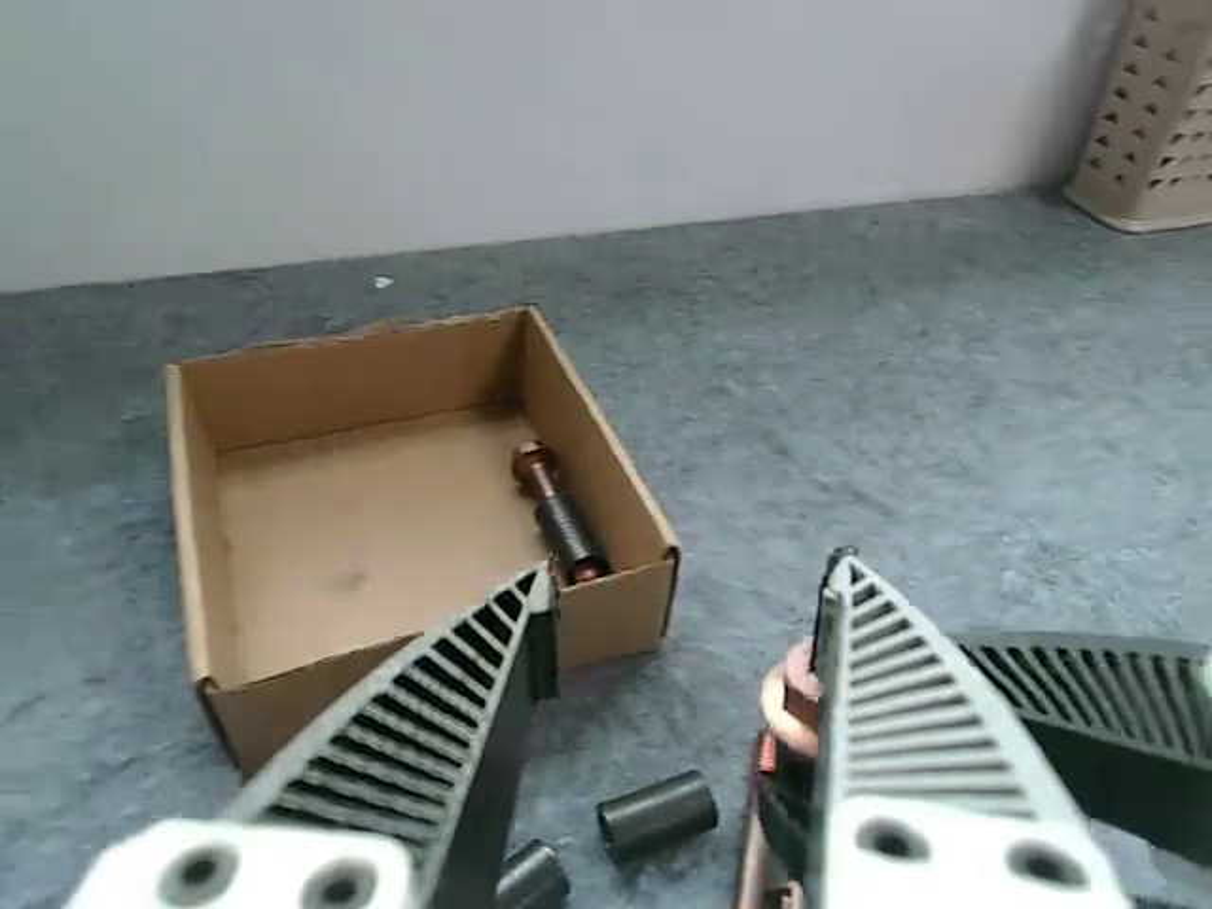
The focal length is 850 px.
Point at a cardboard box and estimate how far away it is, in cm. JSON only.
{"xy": [351, 510], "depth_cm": 35.1}
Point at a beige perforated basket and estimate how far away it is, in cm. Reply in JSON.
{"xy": [1142, 178], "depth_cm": 56.5}
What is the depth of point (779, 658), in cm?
31.6
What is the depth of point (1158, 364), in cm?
47.3
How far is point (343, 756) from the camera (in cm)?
8.9
